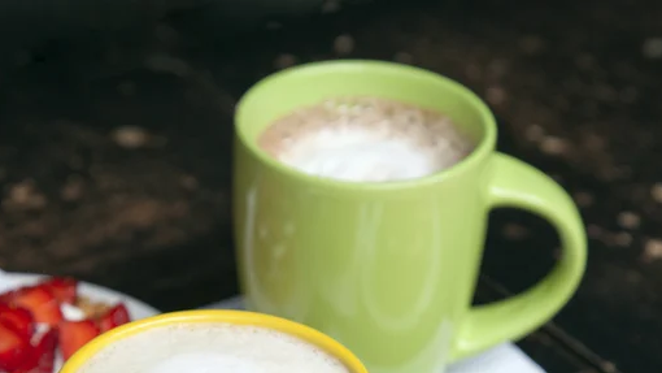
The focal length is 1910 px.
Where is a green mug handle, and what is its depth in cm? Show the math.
Pixel: (551, 286)
Opposite edges: (506, 341), (548, 177)
Size in the image = √((548 − 506)² + (341 − 177)²) = 169 px
Real size ≈ 5.8 cm
Depth = focal length × real size ÷ size in the image = 1910 × 5.8 ÷ 169 = 65.6 cm
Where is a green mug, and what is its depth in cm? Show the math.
Pixel: (390, 233)
Opposite edges: (236, 131), (532, 329)
Size in the image = √((532 − 236)² + (329 − 131)²) = 356 px
Real size ≈ 11.7 cm
Depth = focal length × real size ÷ size in the image = 1910 × 11.7 ÷ 356 = 62.8 cm
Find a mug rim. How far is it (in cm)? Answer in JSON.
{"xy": [232, 320], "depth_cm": 51.8}
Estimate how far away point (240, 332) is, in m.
0.516
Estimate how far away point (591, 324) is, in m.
0.714
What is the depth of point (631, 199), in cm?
81.4
